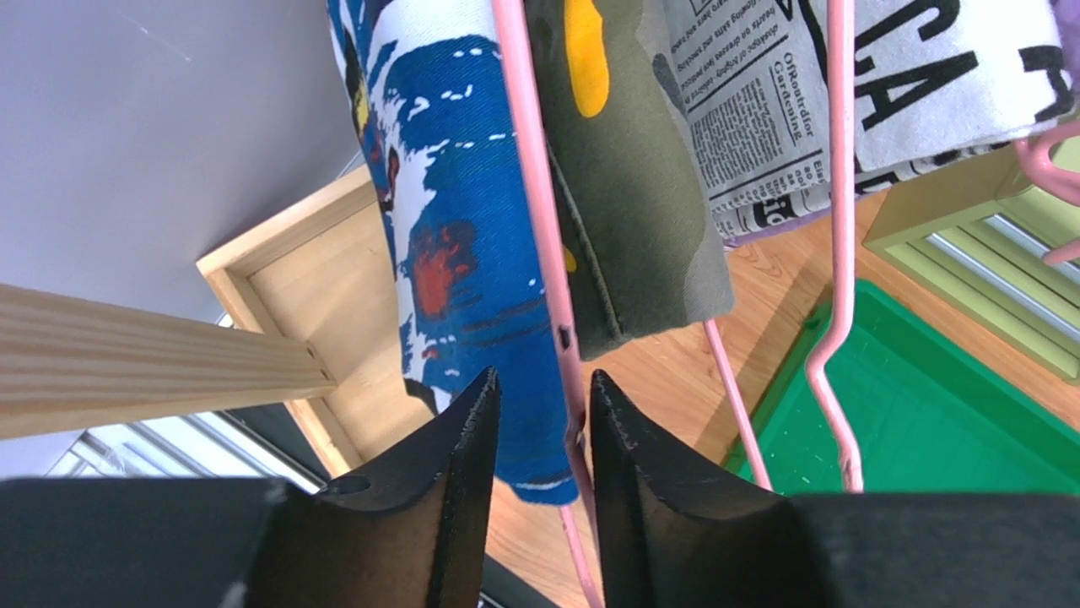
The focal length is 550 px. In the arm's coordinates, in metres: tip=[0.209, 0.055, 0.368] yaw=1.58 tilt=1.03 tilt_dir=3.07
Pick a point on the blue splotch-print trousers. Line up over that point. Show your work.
Blue splotch-print trousers: pixel (457, 253)
Spot straight below the gripper: (537, 380)
Gap right in the picture ≈ -0.026 m
Gap up in the picture ≈ 0.039 m
Picture right, in the arm's axes = (cos(yaw), sin(yaw)) = (cos(1.58), sin(1.58)) = (-0.009, 1.000)
Picture up, in the arm's axes = (-sin(yaw), cos(yaw)) = (-1.000, -0.009)
Move = gap right * picture right + gap up * picture up = -0.026 * (-0.009, 1.000) + 0.039 * (-1.000, -0.009) = (-0.039, -0.026) m
New position = tip + move = (0.209, 0.055) + (-0.039, -0.026) = (0.170, 0.029) m
Distance to move = sqrt((-0.039)^2 + (-0.026)^2) = 0.047 m
Lined up before the move (within 0.02 m)? 0.047 >= 0.02, so no
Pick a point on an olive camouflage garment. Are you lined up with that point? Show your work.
Olive camouflage garment: pixel (634, 191)
Spot straight below the gripper: (537, 380)
Gap right in the picture ≈ 0.033 m
Gap up in the picture ≈ 0.065 m
Picture right, in the arm's axes = (cos(yaw), sin(yaw)) = (cos(1.58), sin(1.58)) = (-0.009, 1.000)
Picture up, in the arm's axes = (-sin(yaw), cos(yaw)) = (-1.000, -0.009)
Move = gap right * picture right + gap up * picture up = 0.033 * (-0.009, 1.000) + 0.065 * (-1.000, -0.009) = (-0.065, 0.032) m
New position = tip + move = (0.209, 0.055) + (-0.065, 0.032) = (0.144, 0.087) m
Distance to move = sqrt((-0.065)^2 + 0.032^2) = 0.072 m
Lined up (within 0.02 m)? 0.072 >= 0.02, so no
